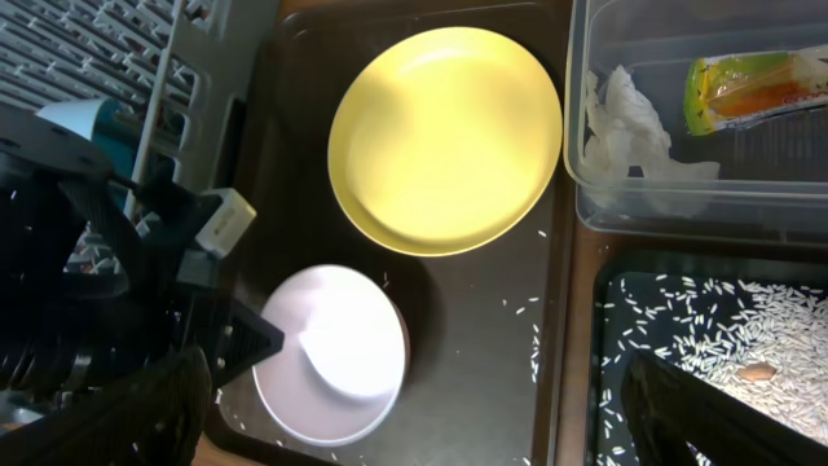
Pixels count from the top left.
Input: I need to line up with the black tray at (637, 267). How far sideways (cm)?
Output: 14.8 cm right
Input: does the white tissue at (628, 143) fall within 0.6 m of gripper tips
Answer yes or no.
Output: Yes
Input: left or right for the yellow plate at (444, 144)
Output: Right
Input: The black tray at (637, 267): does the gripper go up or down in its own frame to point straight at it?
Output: Down
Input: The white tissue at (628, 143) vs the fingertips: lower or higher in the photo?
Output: Higher
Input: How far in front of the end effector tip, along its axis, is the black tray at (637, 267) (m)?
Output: Around 0.169 m
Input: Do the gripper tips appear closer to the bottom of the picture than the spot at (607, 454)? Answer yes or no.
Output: No
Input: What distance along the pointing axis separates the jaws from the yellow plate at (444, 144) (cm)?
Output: Around 26.5 cm
